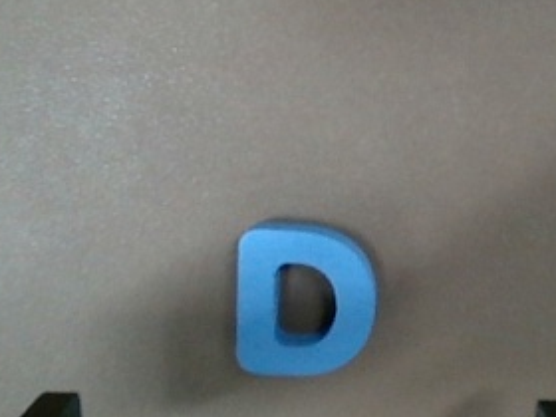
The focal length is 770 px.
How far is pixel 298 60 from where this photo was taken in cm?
15.8

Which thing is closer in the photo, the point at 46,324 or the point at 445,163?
the point at 445,163

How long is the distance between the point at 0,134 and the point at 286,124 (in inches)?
2.43

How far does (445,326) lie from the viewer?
166 millimetres

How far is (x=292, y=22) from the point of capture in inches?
6.14

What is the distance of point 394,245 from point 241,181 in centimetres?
3.5

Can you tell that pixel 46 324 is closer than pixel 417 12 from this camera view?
No

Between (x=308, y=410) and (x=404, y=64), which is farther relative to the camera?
(x=308, y=410)

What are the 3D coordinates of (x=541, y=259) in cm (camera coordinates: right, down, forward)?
(5.6, 1.1, 16.0)

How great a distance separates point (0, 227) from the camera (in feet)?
0.576

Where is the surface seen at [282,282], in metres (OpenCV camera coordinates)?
(0.001, 0.016, 0.168)

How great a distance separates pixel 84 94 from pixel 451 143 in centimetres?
7.8

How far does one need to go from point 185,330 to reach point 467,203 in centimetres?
6.8

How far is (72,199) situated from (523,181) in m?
0.096

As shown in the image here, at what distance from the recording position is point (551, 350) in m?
0.164

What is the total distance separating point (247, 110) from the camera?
0.162 metres

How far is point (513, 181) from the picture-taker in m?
0.157

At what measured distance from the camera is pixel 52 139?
0.169m

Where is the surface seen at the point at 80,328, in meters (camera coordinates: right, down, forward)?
(-0.043, 0.026, 0.178)

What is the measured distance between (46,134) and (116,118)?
0.016 m

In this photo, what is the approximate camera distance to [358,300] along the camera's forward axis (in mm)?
160
